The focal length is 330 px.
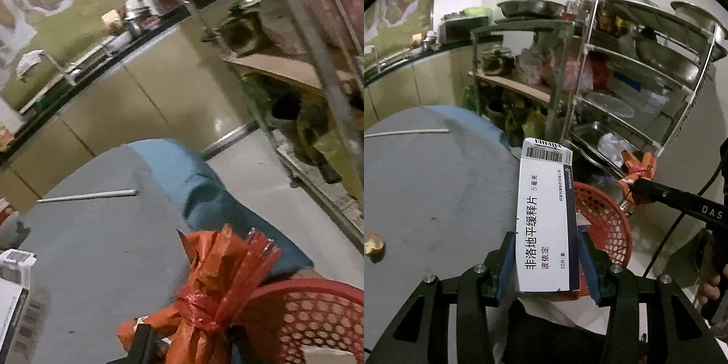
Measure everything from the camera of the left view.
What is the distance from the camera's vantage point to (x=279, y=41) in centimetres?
65.9

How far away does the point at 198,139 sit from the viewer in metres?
1.795

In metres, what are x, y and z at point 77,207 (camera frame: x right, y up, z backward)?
(-0.218, -0.049, -0.668)

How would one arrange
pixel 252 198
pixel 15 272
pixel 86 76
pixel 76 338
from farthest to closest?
1. pixel 86 76
2. pixel 252 198
3. pixel 76 338
4. pixel 15 272

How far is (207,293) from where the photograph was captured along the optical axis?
0.376 ft

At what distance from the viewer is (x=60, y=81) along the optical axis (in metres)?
2.074

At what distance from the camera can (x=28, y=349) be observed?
151mm

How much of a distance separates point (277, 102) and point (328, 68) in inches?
25.06

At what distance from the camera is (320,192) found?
90.5cm

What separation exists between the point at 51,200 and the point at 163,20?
1215 mm

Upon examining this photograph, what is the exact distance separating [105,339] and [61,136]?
155.8 cm

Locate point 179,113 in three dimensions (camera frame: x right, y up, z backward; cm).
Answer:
(-1.2, 36.5, -171.7)

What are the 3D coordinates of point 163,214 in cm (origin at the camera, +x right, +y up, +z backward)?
(-2.2, -4.0, -40.4)

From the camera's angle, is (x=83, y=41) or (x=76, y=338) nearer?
(x=76, y=338)

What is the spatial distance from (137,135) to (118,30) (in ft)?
2.236

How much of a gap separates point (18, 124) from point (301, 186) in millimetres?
1931

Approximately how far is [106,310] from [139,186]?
23.5 centimetres

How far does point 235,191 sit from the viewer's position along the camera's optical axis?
4.853 feet

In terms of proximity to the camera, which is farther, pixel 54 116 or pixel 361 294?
pixel 54 116

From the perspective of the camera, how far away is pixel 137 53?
156.3cm

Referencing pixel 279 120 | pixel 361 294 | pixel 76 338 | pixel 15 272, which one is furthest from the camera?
pixel 279 120

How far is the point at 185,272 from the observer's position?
1.053ft

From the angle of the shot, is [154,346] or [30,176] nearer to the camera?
[154,346]
